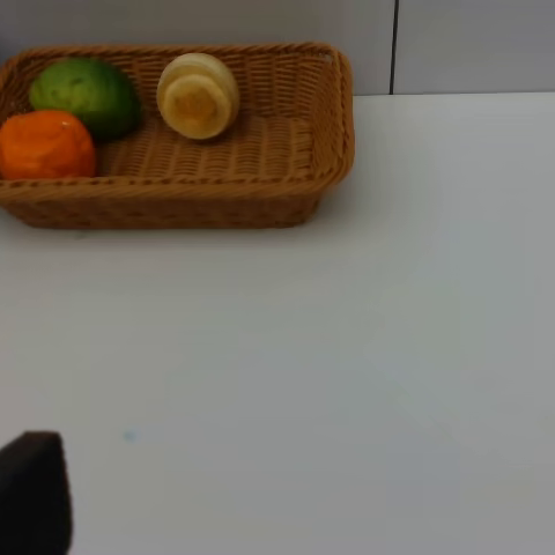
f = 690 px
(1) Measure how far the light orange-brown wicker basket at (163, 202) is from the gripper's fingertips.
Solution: The distance from the fingertips to the light orange-brown wicker basket at (163, 202) is 0.416 meters.
